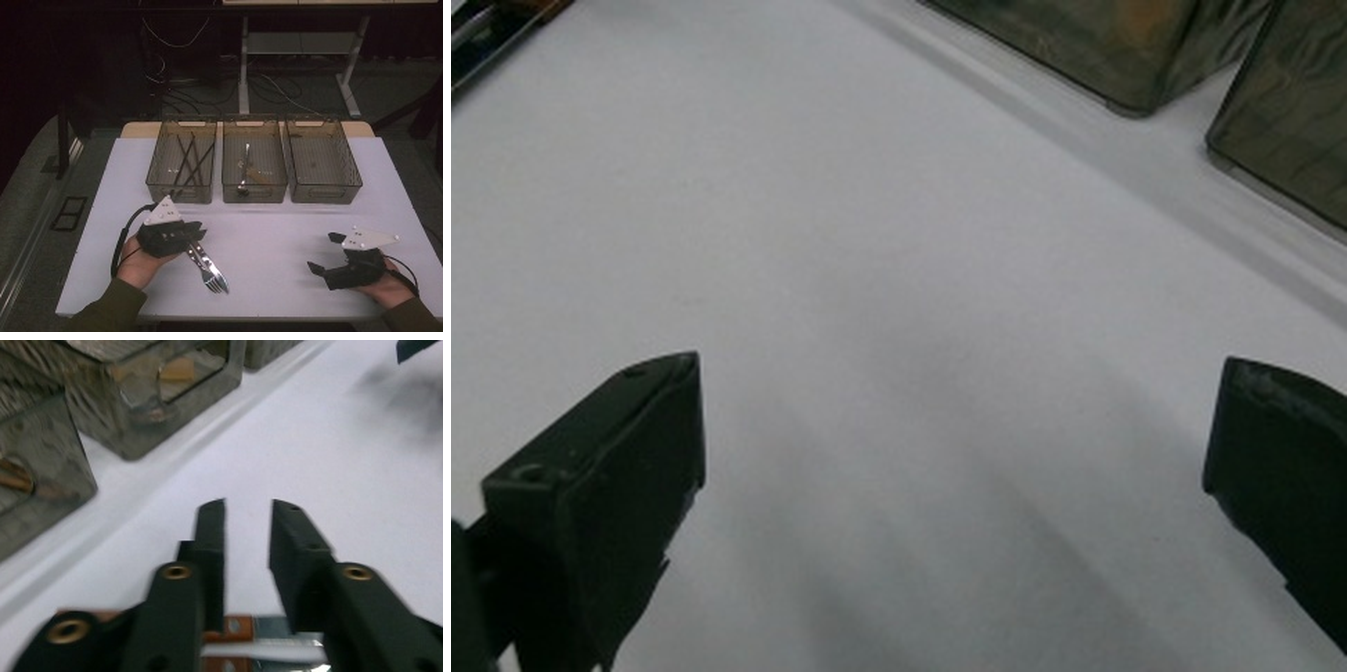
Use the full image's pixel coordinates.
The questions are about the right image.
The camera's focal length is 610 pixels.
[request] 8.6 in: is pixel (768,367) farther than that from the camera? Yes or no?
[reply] No
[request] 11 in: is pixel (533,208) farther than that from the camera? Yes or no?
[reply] No
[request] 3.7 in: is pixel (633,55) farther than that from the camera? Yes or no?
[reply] Yes
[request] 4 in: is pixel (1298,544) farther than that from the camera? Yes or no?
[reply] No
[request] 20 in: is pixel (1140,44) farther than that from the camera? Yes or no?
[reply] No
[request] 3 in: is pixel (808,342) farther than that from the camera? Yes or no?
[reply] Yes
